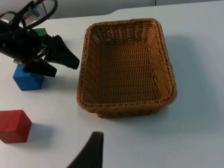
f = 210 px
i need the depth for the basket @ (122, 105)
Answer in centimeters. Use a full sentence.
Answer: The z-distance from the camera to the basket @ (122, 105) is 40.0 cm.
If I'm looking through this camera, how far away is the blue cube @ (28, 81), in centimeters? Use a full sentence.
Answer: From where the picture was taken, the blue cube @ (28, 81) is about 51.6 cm away.
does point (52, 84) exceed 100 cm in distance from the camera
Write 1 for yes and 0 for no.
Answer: 0
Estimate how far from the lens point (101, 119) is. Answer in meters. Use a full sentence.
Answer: The distance between the lens and point (101, 119) is 0.462 m.
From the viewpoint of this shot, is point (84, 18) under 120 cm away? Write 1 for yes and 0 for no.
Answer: 1
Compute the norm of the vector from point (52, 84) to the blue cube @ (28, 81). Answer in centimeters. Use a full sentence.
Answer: The distance separating point (52, 84) and the blue cube @ (28, 81) is roughly 5.7 cm.
